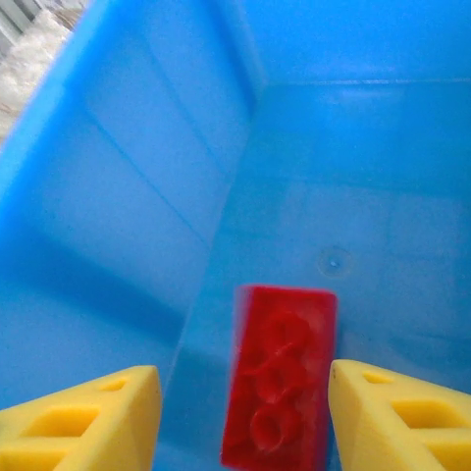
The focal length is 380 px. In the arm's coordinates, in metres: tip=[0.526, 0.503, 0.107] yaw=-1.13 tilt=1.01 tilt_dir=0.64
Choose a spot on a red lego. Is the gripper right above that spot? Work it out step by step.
Red lego: pixel (285, 442)
Going straight down, the gripper lands at: (273, 397)
Error right in the picture ~ 0.003 m
Error up in the picture ~ -0.013 m
Picture right, in the arm's axes = (cos(yaw), sin(yaw)) = (cos(-1.13), sin(-1.13)) = (0.427, -0.904)
Picture up, in the arm's axes = (-sin(yaw), cos(yaw)) = (0.904, 0.427)
Move = error right * picture right + error up * picture up = 0.003 * (0.427, -0.904) + (-0.013) * (0.904, 0.427) = (-0.010, -0.008) m
Target = tip + move = (0.526, 0.503) + (-0.010, -0.008) = (0.516, 0.495) m
Length of the move = sqrt((-0.010)**2 + (-0.008)**2) = 0.013 m
Lined up (within 0.02 m)? 0.013 < 0.02, so yes
